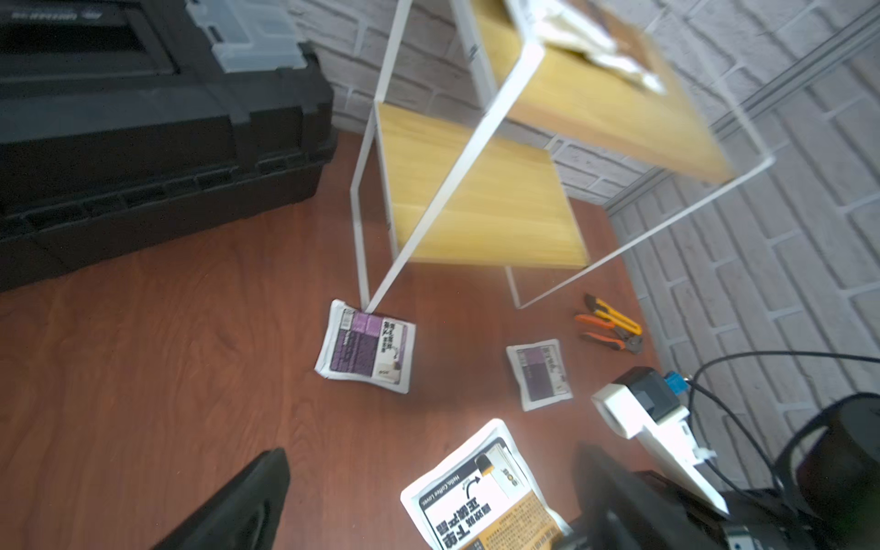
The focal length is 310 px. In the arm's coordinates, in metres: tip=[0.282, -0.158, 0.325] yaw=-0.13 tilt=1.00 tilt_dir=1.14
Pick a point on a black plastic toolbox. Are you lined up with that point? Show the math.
Black plastic toolbox: pixel (151, 145)
Spot straight below the gripper: (316, 451)
Gap right in the image ≈ -0.183 m
Gap up in the image ≈ 0.216 m
Image right, in the arm's axes = (cos(yaw), sin(yaw)) = (cos(-0.13), sin(-0.13)) = (0.992, -0.130)
Image up, in the arm's axes = (-sin(yaw), cos(yaw)) = (0.130, 0.992)
Move = gap right × image right + gap up × image up = -0.183 × (0.992, -0.130) + 0.216 × (0.130, 0.992) = (-0.153, 0.238) m
New position = tip + move = (0.282, -0.158) + (-0.153, 0.238) = (0.129, 0.080) m
Length of the move = √((-0.153)² + 0.238²) = 0.283 m
Lined up (within 0.02 m)? 0.283 ≥ 0.02, so no
